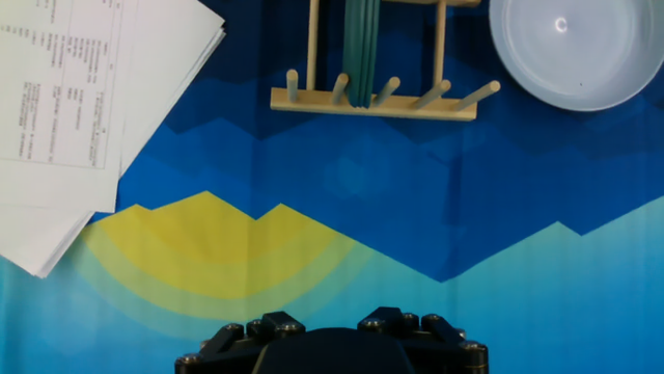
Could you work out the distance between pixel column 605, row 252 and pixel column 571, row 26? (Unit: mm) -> 245
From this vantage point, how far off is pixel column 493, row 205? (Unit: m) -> 0.498
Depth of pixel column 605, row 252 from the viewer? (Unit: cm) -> 50.9
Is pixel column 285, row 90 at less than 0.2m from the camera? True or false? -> False.
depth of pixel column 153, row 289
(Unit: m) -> 0.468
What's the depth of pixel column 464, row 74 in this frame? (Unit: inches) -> 19.5
